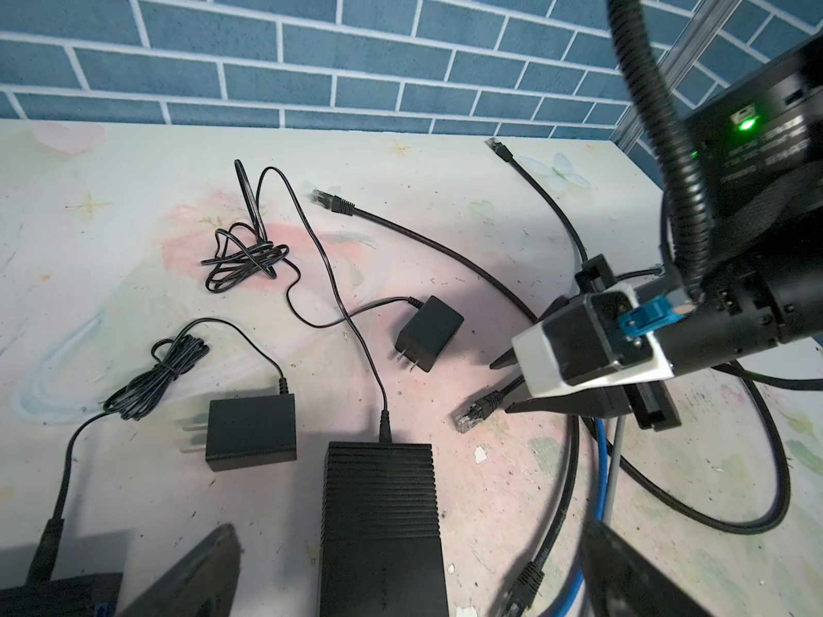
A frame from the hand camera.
camera-to-adapter at (432,326) distance:
0.28 meters.
lateral correction for the adapter at (432,326):
Right.
the ribbed black switch box at (380,530) depth:
0.19 meters.
left or right from the jaws to the ribbed black switch box at (380,530):
Left.
